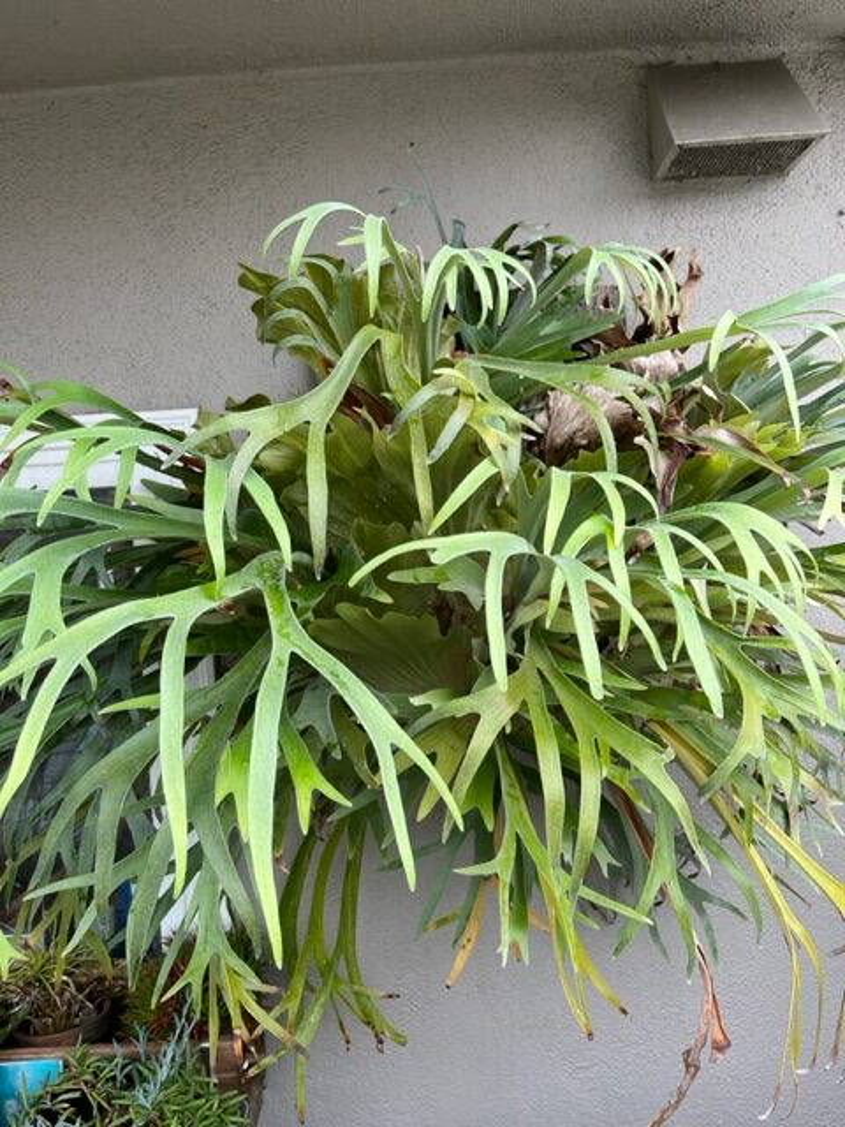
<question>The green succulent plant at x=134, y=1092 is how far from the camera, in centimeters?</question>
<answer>around 176 cm</answer>
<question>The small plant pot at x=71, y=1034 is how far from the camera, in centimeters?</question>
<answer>around 191 cm</answer>
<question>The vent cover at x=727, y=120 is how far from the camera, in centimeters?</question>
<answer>around 210 cm</answer>
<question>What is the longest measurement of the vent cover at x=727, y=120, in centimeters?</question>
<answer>around 26 cm</answer>
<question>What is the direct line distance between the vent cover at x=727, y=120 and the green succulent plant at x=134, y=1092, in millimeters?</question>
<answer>around 1603 mm</answer>
